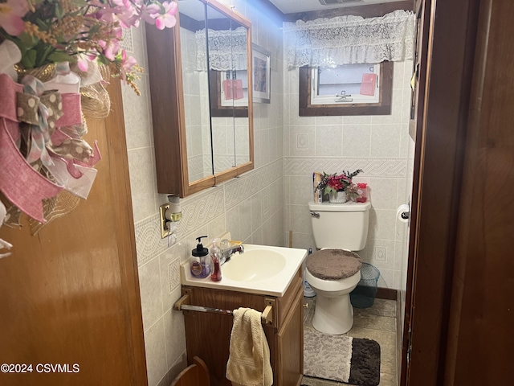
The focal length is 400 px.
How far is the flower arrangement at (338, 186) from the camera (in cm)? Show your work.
Edges: (314, 191), (357, 187)
Physical span ≈ 33.7 cm
Span in the image = sqrt((357 - 314)^2 + (191 - 187)^2) = 43 px
Distance from the camera = focal length * physical span / span in the image = 400 * 33.7 / 43 = 313.5 cm
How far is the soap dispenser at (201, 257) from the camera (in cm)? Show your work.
Edges: (199, 236), (201, 278)
Physical span ≈ 18.4 cm
Span in the image = sqrt((201 - 199)^2 + (278 - 236)^2) = 42 px
Distance from the camera = focal length * physical span / span in the image = 400 * 18.4 / 42 = 175.2 cm
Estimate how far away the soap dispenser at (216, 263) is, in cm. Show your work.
Edges: (216, 239), (216, 281)
Physical span ≈ 18.1 cm
Span in the image = 281 - 239 = 42 px
Distance from the camera = focal length * physical span / span in the image = 400 * 18.1 / 42 = 172.4 cm
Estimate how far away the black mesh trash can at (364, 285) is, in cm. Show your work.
Edges: (372, 264), (357, 308)
Physical span ≈ 36.4 cm
Span in the image = sqrt((372 - 357)^2 + (308 - 264)^2) = 46 px
Distance from the camera = focal length * physical span / span in the image = 400 * 36.4 / 46 = 316.5 cm
